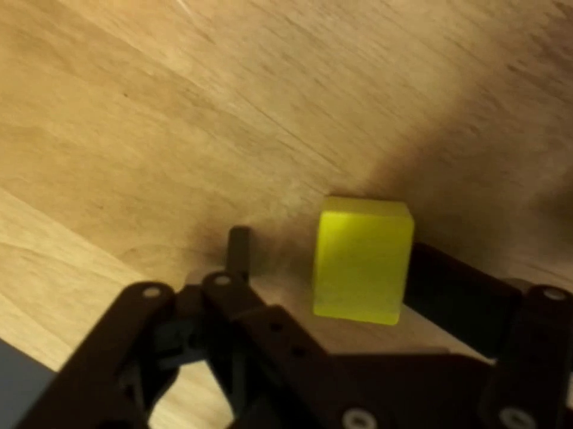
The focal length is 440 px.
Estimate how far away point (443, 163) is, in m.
0.141
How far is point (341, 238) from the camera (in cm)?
13.6
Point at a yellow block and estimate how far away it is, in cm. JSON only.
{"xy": [363, 264], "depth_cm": 13.7}
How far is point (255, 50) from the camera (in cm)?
14.1
